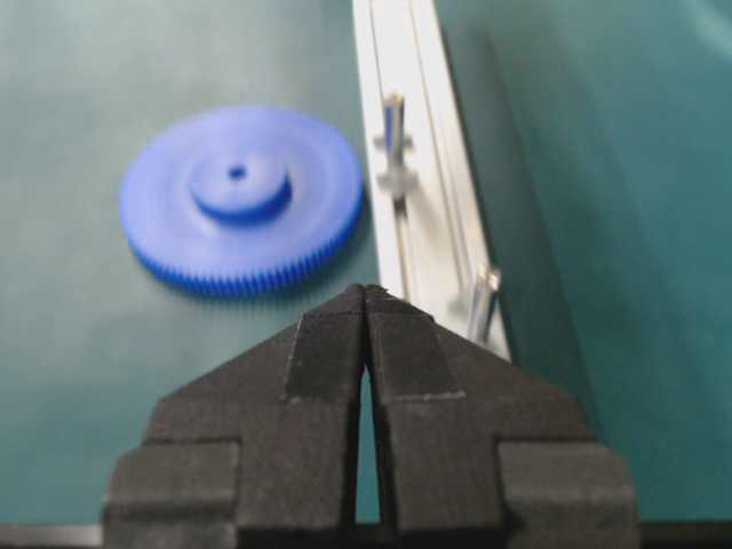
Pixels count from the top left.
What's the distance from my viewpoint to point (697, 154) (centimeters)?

46.0 cm.

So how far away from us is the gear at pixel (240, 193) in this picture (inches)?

16.7 in.

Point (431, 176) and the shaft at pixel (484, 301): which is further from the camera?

Point (431, 176).

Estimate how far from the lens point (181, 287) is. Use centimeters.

41.9 cm.

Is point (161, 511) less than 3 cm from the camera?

No.

